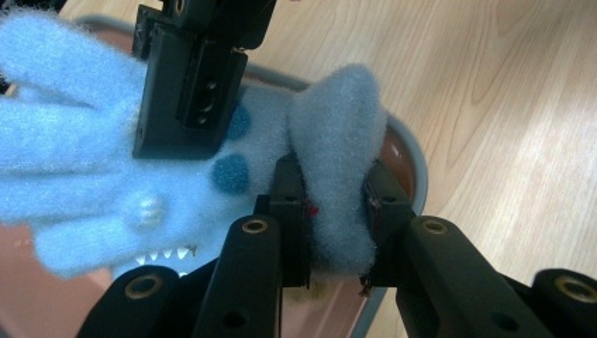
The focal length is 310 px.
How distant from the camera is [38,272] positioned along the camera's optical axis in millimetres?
224

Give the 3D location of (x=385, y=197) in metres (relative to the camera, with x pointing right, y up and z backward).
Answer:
(0.021, -0.007, -0.075)

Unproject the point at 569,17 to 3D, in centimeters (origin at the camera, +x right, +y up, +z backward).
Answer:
(18.8, 10.6, -21.2)

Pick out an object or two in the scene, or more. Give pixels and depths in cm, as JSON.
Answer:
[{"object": "blue fuzzy glove", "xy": [106, 162], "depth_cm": 9.2}]

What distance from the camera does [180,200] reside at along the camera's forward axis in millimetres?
96

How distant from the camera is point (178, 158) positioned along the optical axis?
0.097 meters

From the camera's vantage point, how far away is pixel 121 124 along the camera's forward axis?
0.297ft

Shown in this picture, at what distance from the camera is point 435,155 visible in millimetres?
210

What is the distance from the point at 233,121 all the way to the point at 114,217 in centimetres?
5.1

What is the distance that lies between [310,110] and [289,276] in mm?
48

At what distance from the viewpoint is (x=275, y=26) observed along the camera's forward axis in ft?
0.919

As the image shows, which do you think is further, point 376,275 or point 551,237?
point 551,237

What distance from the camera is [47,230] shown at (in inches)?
3.75

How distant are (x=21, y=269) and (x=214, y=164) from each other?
227 mm

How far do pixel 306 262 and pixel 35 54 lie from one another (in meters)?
0.088

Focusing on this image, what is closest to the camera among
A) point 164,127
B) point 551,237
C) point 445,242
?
point 445,242

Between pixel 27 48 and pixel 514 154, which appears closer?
pixel 27 48

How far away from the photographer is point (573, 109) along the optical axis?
7.68 inches
